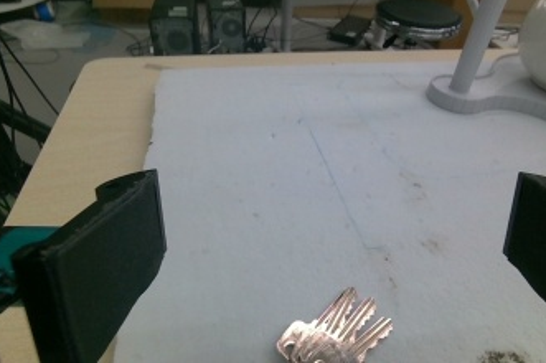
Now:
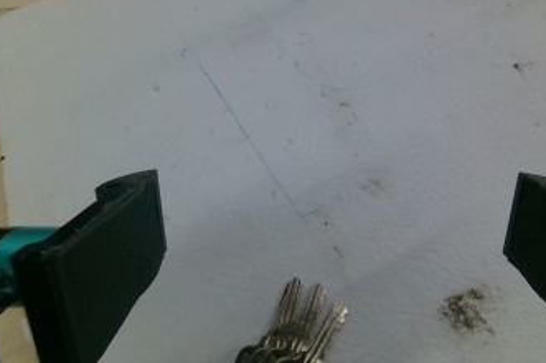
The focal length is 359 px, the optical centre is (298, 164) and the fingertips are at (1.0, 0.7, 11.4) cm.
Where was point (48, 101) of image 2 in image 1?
[195, 120]
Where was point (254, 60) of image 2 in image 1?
[352, 139]
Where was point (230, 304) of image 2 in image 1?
[290, 289]
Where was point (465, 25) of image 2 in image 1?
[526, 163]
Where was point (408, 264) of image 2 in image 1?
[454, 312]
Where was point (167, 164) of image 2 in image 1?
[268, 182]
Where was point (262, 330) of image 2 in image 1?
[314, 317]
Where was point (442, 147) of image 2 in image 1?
[497, 237]
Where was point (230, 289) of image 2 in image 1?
[294, 278]
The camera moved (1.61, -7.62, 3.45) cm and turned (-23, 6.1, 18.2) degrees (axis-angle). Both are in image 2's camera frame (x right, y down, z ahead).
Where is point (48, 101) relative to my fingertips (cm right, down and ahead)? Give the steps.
Same point in image 1: (195, 120)
Lens distortion: small
Without the rotation = (195, 120) rotated by (23, -6.1, -18.2) degrees = (101, 4)
Disparity in y = 4 - 101 = -97 px
Pixels from centre = 4 - 164 = -160 px
Depth = (focal length * move down - pixels from centre * move ahead) / disparity = (359 * (-7.62) - (-160) * 3.45) / (-97) = (-2735.58 - (-552)) / (-97) = -2183.58 / (-97) = 22.5 cm
Right of the camera ≈ -15.8 cm
Down from the camera ≈ -4.0 cm
From the fingertips = (right, down, depth) - fingertips = (-15.8, -4.0, 22.5) - (1.0, 0.7, 11.4) = (-16.8, -4.7, 11.1) cm
Between the fingers? no
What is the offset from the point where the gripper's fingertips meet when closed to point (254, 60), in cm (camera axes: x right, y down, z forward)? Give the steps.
Same point in image 1: (352, 139)
Lens distortion: small
Without the rotation = (352, 139) rotated by (23, -6.1, -18.2) degrees = (281, -27)
Disparity in y = -27 - 60 = -87 px
Pixels from centre = -27 - 164 = -191 px
Depth = (focal length * move down - pixels from centre * move ahead) / disparity = (359 * (-7.62) - (-191) * 3.45) / (-87) = (-2735.58 - (-658.95)) / (-87) = -2076.63 / (-87) = 23.9 cm
Right of the camera = (x - centre x) * depth / focal length = (254 - 298) * 23.9 / 359 = -2.9 cm
Down from the camera = (y - centre y) * depth / focal length = (60 - 164) * 23.9 / 359 = -6.9 cm
From the fingertips = (right, down, depth) - fingertips = (-2.9, -6.9, 23.9) - (1.0, 0.7, 11.4) = (-3.9, -7.6, 12.5) cm
Between the fingers? no
